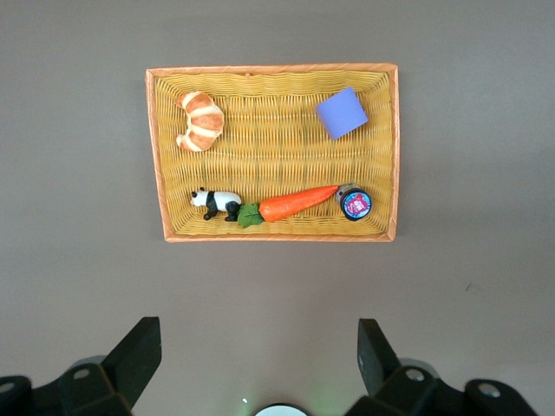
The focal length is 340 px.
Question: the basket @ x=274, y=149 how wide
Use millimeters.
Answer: 278 millimeters

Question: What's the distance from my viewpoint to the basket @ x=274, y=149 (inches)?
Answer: 23.7 inches

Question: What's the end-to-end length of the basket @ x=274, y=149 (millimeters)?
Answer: 397 millimeters

